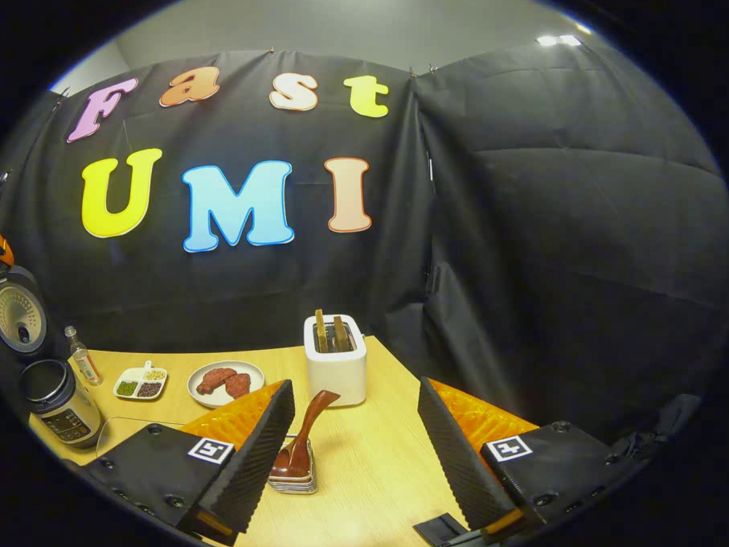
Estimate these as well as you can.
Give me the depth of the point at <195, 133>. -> Looks like 571 mm.
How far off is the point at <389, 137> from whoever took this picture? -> 897 mm, roughly.
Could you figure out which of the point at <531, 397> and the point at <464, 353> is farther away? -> The point at <464, 353> is further away.
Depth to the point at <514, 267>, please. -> Close to 695 mm.
